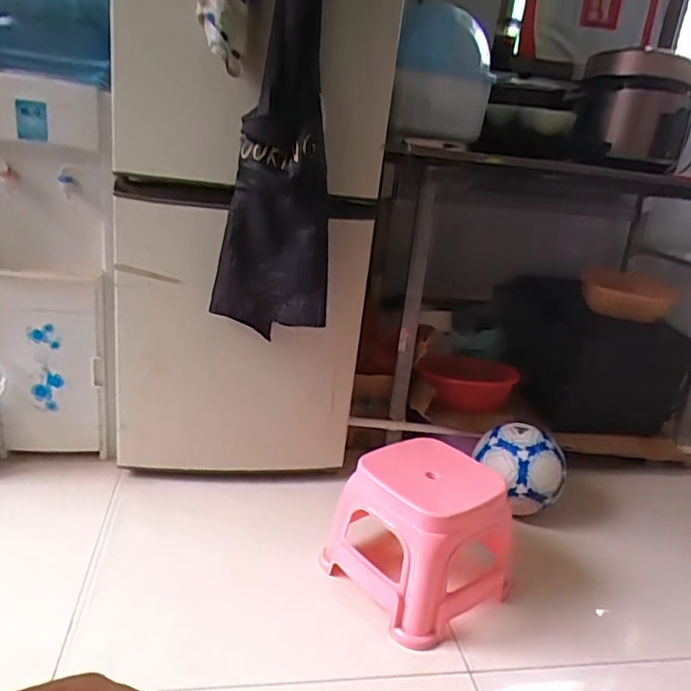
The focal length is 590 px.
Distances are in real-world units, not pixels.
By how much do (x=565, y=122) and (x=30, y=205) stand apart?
1164 millimetres

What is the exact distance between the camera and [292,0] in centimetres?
92.5

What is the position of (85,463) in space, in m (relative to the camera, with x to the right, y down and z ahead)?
(-0.573, 0.259, 1.302)

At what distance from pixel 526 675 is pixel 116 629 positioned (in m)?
0.65

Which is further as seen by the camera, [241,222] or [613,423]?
[613,423]

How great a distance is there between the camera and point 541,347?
1578mm

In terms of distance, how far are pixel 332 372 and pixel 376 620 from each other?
0.53 meters

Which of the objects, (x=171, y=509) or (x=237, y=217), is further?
(x=171, y=509)

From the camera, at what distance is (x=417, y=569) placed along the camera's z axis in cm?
94.1

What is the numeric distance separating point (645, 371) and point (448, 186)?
77.7 centimetres

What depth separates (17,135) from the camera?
103.1 centimetres

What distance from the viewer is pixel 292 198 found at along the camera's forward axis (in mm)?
989

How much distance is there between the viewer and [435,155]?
3.832ft

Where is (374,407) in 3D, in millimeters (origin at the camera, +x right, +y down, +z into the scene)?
(70, 154, 1451)

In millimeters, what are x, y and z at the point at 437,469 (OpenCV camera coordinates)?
(166, 223, 1057)

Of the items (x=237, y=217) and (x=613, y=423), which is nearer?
(x=237, y=217)

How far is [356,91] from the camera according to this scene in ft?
4.29

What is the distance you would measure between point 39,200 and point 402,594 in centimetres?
95.1

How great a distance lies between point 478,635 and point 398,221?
0.91 meters

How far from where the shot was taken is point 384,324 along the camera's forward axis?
1.36 meters

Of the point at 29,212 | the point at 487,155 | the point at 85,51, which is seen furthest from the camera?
the point at 487,155

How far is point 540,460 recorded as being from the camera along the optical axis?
124.7 cm

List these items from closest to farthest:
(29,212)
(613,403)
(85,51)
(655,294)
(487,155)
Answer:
(85,51) < (29,212) < (487,155) < (655,294) < (613,403)
